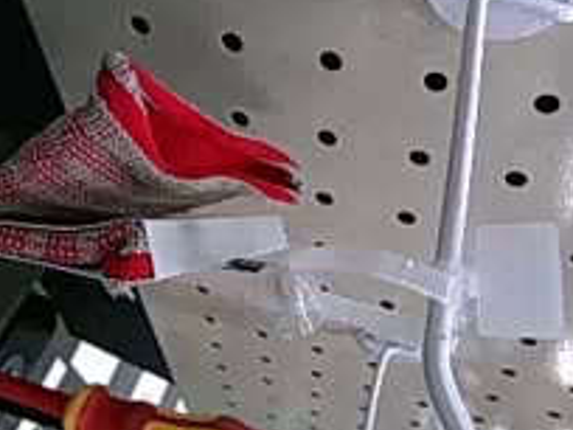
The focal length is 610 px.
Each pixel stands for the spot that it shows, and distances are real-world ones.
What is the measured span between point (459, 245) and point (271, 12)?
0.319 ft

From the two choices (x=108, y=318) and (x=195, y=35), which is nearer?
(x=195, y=35)

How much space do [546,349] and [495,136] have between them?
11.7 cm

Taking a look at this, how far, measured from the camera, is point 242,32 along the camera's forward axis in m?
0.174

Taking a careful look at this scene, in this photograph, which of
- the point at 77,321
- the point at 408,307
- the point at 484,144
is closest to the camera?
the point at 484,144

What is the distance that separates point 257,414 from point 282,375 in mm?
84

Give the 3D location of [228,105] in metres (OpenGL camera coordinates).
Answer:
(-0.018, 0.035, -0.197)

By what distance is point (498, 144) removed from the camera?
0.175m

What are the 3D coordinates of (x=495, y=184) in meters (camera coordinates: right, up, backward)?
(0.065, 0.010, -0.186)

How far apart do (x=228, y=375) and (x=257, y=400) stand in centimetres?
3.3

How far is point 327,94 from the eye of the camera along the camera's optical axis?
181 millimetres

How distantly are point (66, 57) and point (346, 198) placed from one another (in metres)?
0.107

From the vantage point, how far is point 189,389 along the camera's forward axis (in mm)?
423

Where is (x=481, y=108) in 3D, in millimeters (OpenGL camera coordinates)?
(54, 30, -167)

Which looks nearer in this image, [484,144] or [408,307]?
[484,144]

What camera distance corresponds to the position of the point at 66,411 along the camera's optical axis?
264 mm

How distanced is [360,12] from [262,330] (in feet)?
0.646

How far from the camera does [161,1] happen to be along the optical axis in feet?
0.574

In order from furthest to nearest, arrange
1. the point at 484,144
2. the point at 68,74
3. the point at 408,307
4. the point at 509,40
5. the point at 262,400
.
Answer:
the point at 262,400
the point at 408,307
the point at 68,74
the point at 484,144
the point at 509,40

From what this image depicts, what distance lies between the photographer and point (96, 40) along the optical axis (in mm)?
195

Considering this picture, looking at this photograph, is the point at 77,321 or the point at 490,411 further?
the point at 77,321

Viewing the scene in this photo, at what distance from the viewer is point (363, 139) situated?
190mm

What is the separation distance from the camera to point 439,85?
0.170 meters
